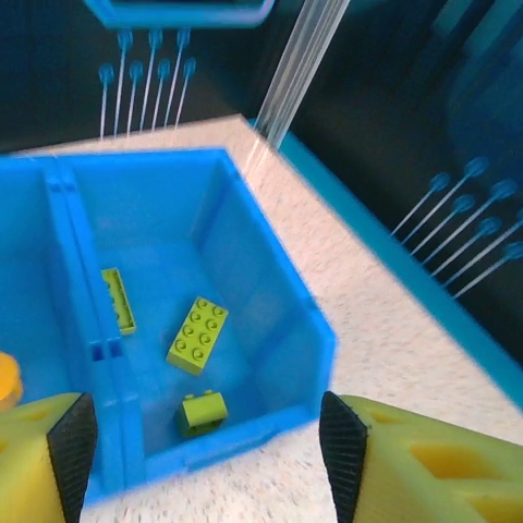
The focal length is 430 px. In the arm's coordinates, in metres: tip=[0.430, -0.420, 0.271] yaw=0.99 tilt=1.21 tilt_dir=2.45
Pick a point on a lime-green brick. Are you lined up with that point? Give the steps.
Lime-green brick: pixel (201, 414)
Where the gripper would land if lowered straight down: below the image
Offset right in the image: about 0.056 m
Offset up in the image: about 0.087 m
Image right, in the arm's axes = (cos(yaw), sin(yaw)) = (cos(0.99), sin(0.99)) = (0.549, 0.836)
Image up, in the arm's axes = (-sin(yaw), cos(yaw)) = (-0.836, 0.549)
Move = offset right * image right + offset up * image up = 0.056 * (0.549, 0.836) + 0.087 * (-0.836, 0.549) = (-0.042, 0.095) m
Goal = tip + move = (0.430, -0.420) + (-0.042, 0.095) = (0.388, -0.325) m
Length of the move = sqrt((-0.042)^2 + 0.095^2) = 0.104 m
Lined up (within 0.02 m)? 0.104 >= 0.02, so no
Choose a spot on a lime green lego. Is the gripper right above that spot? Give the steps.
Lime green lego: pixel (192, 348)
Where the gripper would land if lowered straight down: below the image
Offset right in the image: about 0.050 m
Offset up in the image: about 0.146 m
Image right, in the arm's axes = (cos(yaw), sin(yaw)) = (cos(0.99), sin(0.99)) = (0.549, 0.836)
Image up, in the arm's axes = (-sin(yaw), cos(yaw)) = (-0.836, 0.549)
Move = offset right * image right + offset up * image up = 0.050 * (0.549, 0.836) + 0.146 * (-0.836, 0.549) = (-0.095, 0.122) m
Goal = tip + move = (0.430, -0.420) + (-0.095, 0.122) = (0.335, -0.298) m
Length of the move = sqrt((-0.095)^2 + 0.122^2) = 0.155 m
Lined up (within 0.02 m)? 0.155 >= 0.02, so no
